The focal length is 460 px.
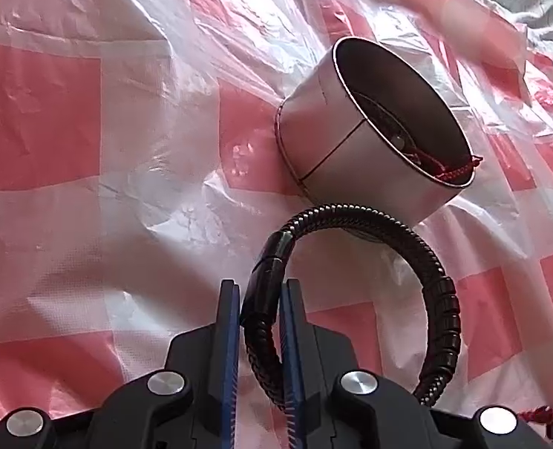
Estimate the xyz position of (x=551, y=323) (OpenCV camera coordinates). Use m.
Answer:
(0.171, 0.065, 0.244)

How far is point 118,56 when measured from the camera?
0.171 metres

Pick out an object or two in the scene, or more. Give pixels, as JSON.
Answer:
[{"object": "black bracelet", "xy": [434, 289]}]

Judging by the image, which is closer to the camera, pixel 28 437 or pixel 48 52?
pixel 28 437

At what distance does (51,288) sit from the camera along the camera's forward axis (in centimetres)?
13.2

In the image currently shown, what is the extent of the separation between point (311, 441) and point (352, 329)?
12.0 centimetres

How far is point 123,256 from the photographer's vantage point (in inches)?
5.77

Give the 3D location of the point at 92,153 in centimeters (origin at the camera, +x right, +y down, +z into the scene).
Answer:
(-6.7, -2.5, 15.6)

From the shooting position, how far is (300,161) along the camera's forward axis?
0.212 meters

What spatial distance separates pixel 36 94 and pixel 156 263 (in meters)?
0.078

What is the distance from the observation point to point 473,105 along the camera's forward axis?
0.358 metres

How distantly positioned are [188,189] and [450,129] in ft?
0.529

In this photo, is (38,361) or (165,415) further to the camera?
(38,361)

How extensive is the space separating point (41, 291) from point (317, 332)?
8.8 cm

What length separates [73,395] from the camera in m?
0.125

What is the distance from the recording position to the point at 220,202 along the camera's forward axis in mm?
180

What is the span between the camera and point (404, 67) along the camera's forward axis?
250 millimetres
